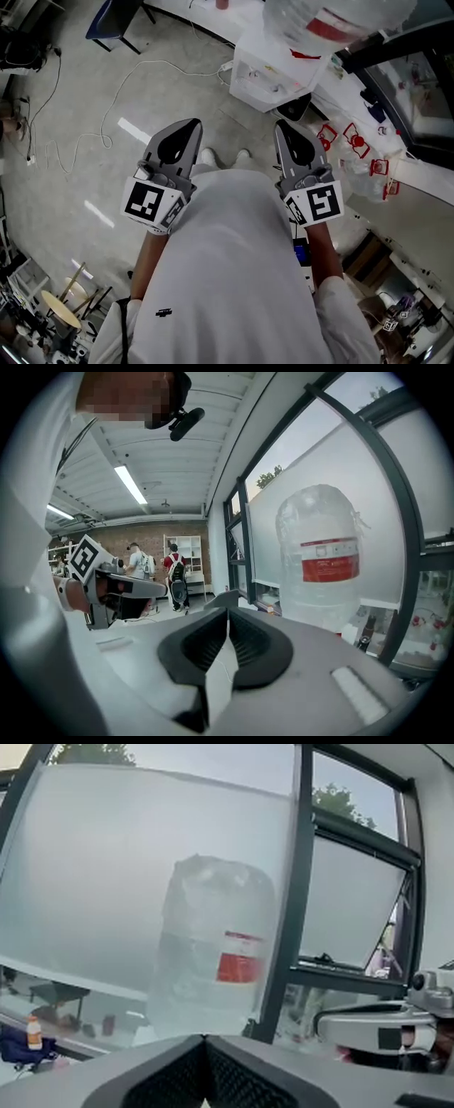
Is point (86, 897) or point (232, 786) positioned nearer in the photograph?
point (86, 897)

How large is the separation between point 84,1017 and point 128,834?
1006 mm

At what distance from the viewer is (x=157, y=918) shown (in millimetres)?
1024

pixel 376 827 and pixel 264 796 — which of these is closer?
pixel 264 796

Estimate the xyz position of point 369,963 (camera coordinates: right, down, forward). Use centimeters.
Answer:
(96.4, 25.2, 135.1)

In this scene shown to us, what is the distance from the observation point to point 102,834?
3.244 feet

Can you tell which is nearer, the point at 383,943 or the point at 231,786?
the point at 231,786

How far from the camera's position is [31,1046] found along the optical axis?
742 millimetres

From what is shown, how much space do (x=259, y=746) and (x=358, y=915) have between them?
123.3cm

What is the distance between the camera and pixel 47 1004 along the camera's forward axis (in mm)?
952

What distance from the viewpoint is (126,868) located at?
1.006m

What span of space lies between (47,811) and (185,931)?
1275 millimetres

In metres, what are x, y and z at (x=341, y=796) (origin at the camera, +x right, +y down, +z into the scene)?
(0.758, -0.836, 1.237)

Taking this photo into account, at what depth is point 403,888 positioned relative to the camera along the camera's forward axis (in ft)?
4.203

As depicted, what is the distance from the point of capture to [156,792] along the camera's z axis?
3.384 ft

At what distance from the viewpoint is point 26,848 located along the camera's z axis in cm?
92.1

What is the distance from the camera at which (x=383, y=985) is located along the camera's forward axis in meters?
1.130

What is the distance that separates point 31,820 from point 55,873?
42.2 centimetres

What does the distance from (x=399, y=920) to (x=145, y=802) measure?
1.728 m

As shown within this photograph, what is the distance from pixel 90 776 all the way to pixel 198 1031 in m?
1.422

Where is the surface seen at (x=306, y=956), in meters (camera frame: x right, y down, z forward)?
(0.470, 0.178, 1.254)

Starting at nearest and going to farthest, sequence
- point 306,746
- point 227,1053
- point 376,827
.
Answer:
point 227,1053, point 306,746, point 376,827

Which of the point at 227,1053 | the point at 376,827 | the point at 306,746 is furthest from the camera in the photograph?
the point at 376,827
